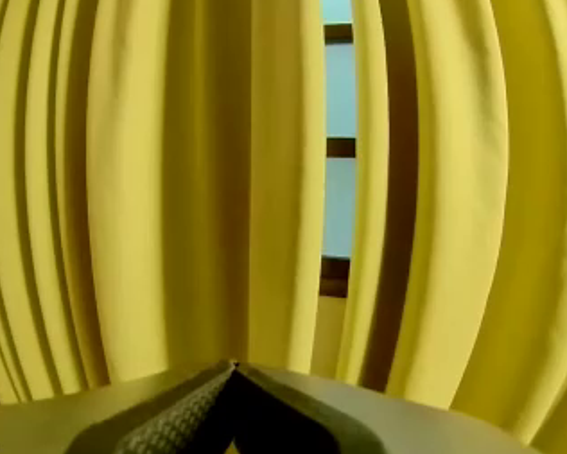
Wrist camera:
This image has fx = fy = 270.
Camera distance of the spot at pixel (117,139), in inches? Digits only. 15.1
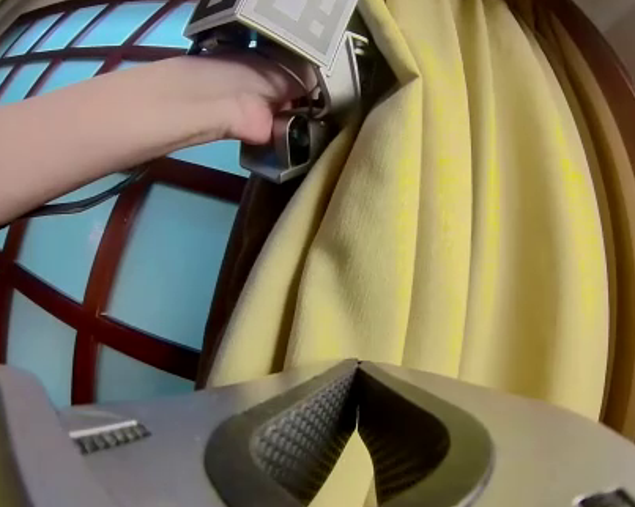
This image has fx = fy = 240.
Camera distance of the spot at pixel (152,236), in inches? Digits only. 13.6
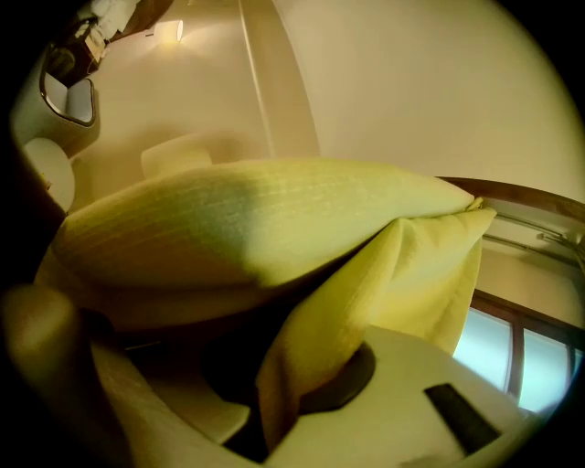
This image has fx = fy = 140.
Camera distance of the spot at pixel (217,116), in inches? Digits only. 34.1
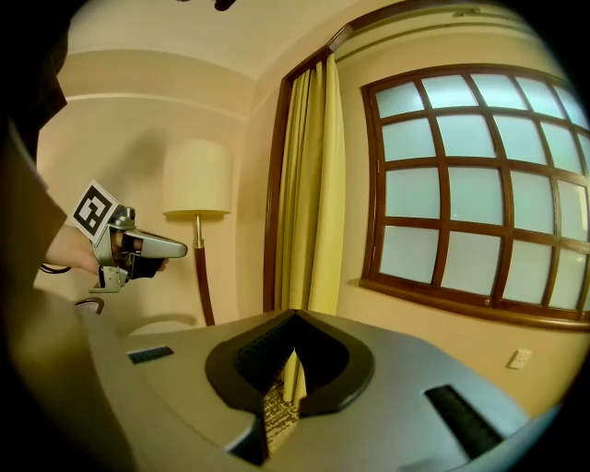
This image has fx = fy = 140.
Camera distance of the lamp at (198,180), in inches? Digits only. 23.4
